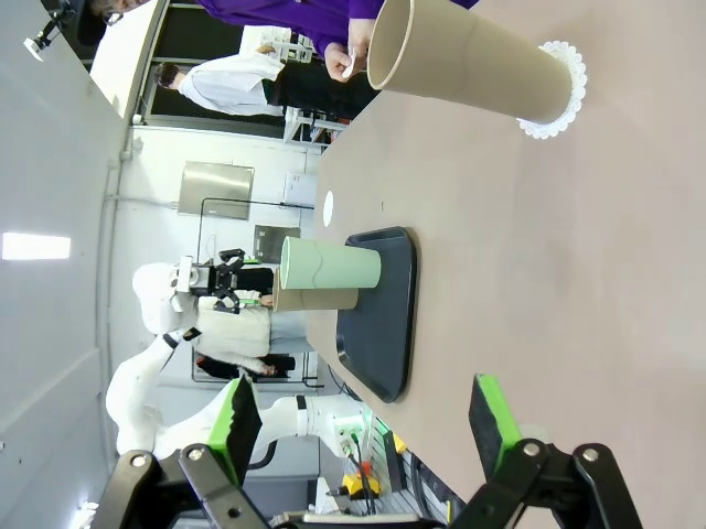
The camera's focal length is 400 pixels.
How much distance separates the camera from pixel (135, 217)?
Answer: From the lens, pixel (135, 217) is about 3.86 meters away.
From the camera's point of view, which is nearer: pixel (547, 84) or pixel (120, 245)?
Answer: Of pixel (547, 84) and pixel (120, 245), the lower depth value goes to pixel (547, 84).
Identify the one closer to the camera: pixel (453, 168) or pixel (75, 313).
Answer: Between pixel (453, 168) and pixel (75, 313), the one that comes first in depth is pixel (453, 168).
